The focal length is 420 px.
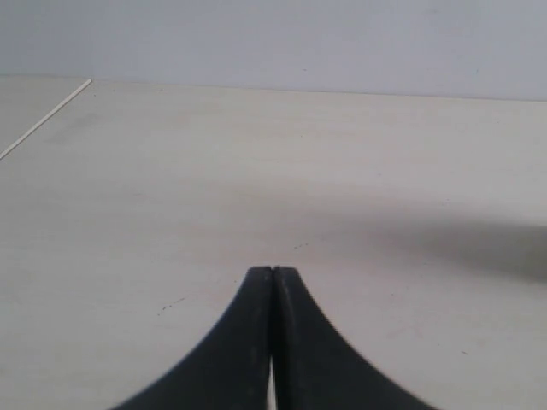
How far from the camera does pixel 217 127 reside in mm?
564

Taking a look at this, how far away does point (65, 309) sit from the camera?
32.4 centimetres

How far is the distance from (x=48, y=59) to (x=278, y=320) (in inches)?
28.91

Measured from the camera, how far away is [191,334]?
306 millimetres

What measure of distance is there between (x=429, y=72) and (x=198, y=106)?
0.34 meters

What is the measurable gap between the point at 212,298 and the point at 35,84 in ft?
1.77

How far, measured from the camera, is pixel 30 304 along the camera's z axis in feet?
1.08

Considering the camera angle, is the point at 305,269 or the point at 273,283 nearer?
the point at 273,283

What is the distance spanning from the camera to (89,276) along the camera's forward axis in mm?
352

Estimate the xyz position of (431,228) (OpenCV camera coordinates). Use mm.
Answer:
(150, 40, 399)

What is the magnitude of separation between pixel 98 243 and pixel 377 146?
0.34 meters

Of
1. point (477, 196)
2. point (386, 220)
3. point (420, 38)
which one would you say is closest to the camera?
point (386, 220)

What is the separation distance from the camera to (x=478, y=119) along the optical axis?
1.914 ft

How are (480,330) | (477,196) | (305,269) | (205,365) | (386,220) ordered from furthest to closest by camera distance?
(477,196) → (386,220) → (305,269) → (480,330) → (205,365)

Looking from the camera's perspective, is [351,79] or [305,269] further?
[351,79]

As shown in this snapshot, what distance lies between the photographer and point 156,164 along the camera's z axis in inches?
19.29

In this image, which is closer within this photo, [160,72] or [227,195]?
[227,195]

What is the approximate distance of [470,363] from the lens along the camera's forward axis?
288mm

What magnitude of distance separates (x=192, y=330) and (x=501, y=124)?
0.49 m

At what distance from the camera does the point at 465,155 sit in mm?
506

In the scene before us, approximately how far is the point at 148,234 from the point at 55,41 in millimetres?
446

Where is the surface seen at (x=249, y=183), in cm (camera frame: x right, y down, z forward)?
(-2.4, -0.3, 45.8)

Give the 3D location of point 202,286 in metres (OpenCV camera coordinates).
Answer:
(-0.056, 0.082, 0.342)
